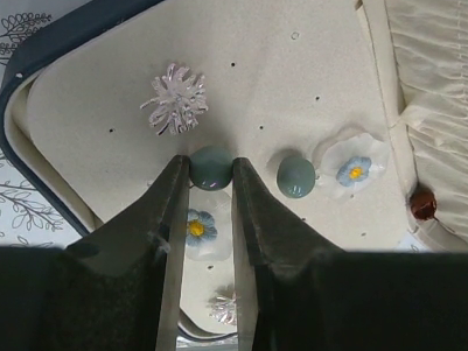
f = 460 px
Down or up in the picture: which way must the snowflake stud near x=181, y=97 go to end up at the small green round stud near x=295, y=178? Down.
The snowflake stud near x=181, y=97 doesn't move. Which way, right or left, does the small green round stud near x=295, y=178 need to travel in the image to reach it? Left.
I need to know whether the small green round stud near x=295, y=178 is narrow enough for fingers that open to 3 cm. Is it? Yep.
